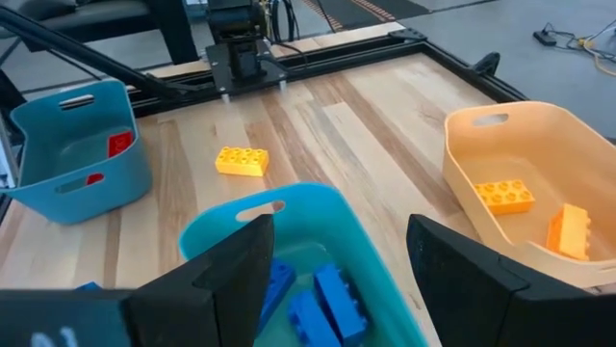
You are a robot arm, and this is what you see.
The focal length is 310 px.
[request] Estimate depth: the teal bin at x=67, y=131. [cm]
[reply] 46.4 cm
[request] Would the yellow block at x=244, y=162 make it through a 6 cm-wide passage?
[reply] yes
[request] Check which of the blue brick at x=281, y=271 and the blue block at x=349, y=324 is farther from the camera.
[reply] the blue brick
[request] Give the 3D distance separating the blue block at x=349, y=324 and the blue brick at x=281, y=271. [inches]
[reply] 3.1 in
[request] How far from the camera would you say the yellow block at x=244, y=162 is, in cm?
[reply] 40.4 cm
